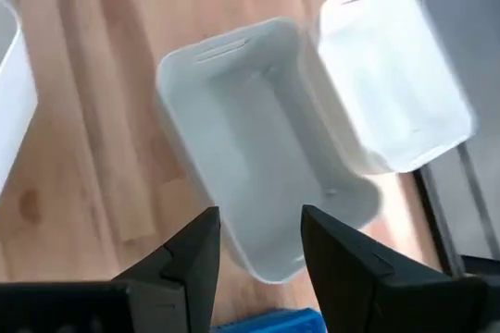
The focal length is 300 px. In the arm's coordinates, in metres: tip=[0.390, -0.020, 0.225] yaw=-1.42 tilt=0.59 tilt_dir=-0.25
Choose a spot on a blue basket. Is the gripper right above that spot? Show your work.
Blue basket: pixel (281, 320)
Spot straight below the gripper: (188, 219)
Error right in the picture ≈ 0.091 m
Error up in the picture ≈ -0.099 m
Picture right, in the arm's axes = (cos(yaw), sin(yaw)) = (cos(-1.42), sin(-1.42)) = (0.150, -0.989)
Picture up, in the arm's axes = (-sin(yaw), cos(yaw)) = (0.989, 0.150)
Move = error right × picture right + error up × picture up = 0.091 × (0.150, -0.989) + (-0.099) × (0.989, 0.150) = (-0.084, -0.105) m
Target = tip + move = (0.390, -0.020) + (-0.084, -0.105) = (0.306, -0.125) m
Distance to move = √((-0.084)² + (-0.105)²) = 0.134 m
Lined up (within 0.02 m)? 0.134 ≥ 0.02, so no
